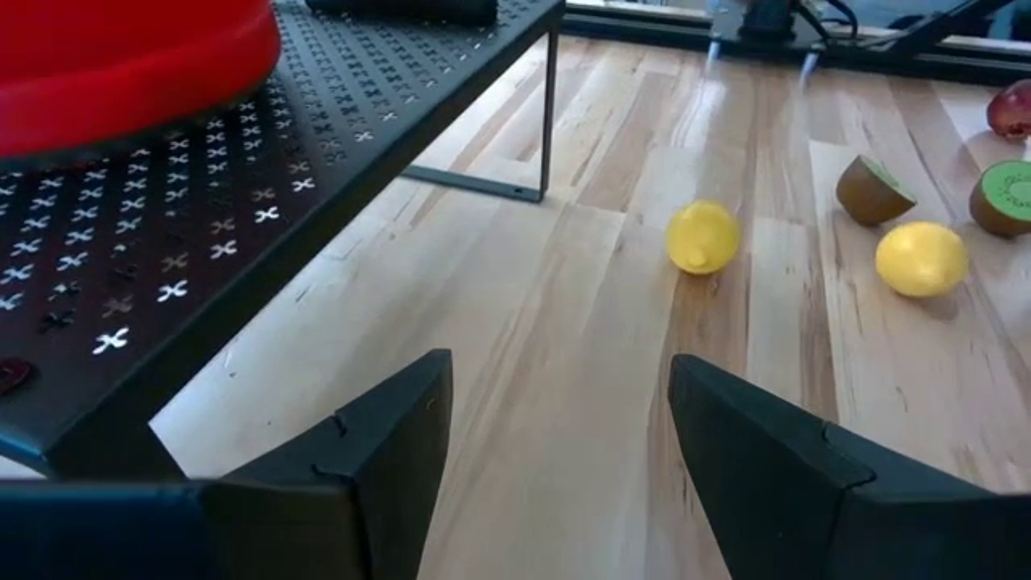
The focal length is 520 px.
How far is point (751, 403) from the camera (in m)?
0.081
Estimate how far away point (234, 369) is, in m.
0.272
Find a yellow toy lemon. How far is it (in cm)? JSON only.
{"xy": [706, 239], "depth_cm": 30.9}
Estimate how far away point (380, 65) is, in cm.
22.0
